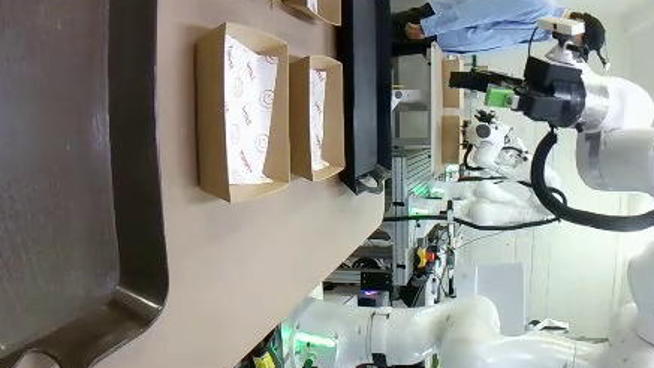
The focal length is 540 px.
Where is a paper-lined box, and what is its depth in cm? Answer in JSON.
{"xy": [243, 157], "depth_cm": 50.0}
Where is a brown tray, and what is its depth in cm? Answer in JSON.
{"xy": [36, 235], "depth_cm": 25.1}
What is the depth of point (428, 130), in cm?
255.8
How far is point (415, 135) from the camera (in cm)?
287.0
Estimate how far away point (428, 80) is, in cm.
265.9
